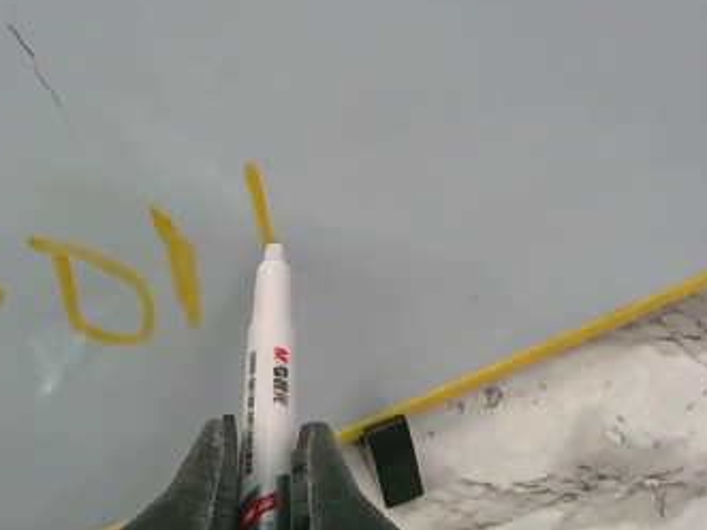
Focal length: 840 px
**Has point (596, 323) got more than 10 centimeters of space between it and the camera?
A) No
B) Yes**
B)

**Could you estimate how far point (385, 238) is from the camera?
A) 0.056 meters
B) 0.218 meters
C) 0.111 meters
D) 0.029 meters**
B)

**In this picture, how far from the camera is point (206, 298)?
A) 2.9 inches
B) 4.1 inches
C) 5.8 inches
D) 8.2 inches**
D)

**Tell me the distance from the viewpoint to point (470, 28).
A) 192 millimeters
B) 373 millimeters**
A)

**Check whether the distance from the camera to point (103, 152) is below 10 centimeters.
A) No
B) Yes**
A)

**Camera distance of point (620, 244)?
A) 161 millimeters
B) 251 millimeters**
B)

